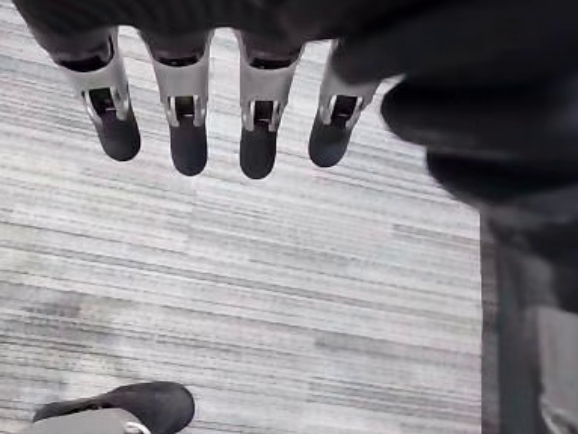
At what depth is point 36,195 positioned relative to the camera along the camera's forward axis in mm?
570

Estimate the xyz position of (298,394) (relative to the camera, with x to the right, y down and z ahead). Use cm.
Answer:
(1.3, 23.5, 59.2)

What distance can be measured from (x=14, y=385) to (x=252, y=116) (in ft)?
1.66

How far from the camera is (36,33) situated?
94 millimetres

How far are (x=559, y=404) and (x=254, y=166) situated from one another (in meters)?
0.13

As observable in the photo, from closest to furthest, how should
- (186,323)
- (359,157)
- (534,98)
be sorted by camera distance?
(534,98) → (186,323) → (359,157)

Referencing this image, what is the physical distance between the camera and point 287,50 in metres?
0.13

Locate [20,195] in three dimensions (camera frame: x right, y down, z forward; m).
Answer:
(-0.341, -0.029, 0.563)

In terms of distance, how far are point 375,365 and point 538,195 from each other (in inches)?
23.96

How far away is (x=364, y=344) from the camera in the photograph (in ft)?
2.10

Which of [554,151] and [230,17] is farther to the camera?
[230,17]

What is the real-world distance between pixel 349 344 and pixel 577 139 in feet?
1.98

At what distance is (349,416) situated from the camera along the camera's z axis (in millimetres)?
600

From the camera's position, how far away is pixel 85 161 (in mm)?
603

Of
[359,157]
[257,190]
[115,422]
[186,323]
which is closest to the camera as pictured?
[115,422]

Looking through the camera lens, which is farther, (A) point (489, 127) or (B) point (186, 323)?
(B) point (186, 323)

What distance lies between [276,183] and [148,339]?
28.6 cm

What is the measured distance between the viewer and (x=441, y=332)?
26.78 inches

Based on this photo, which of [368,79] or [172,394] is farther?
[172,394]

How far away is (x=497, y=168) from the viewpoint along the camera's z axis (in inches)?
2.84

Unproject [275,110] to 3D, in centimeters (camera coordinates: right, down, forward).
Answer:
(-0.5, -3.5, 16.2)

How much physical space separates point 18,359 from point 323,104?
52.5cm

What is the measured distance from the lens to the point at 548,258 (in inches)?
3.01
